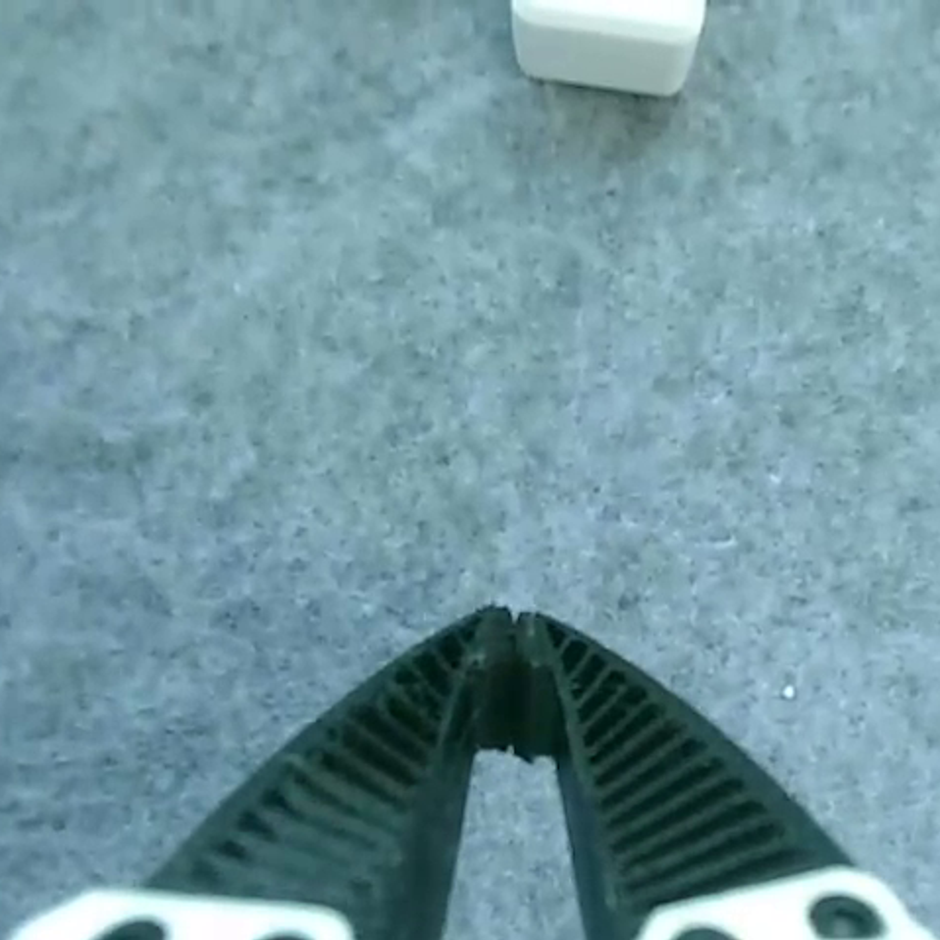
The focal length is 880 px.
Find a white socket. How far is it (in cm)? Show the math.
Position in the image: (607, 38)
Endpoints: (515, 48), (695, 48)
Apparent size = 695 − 515 = 180 px
True size ≈ 3.9 cm
Depth = focal length × true size ÷ apparent size = 880 × 3.9 ÷ 180 = 19.1 cm
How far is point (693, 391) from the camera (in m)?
0.197
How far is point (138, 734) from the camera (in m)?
0.187
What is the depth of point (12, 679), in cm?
18.8
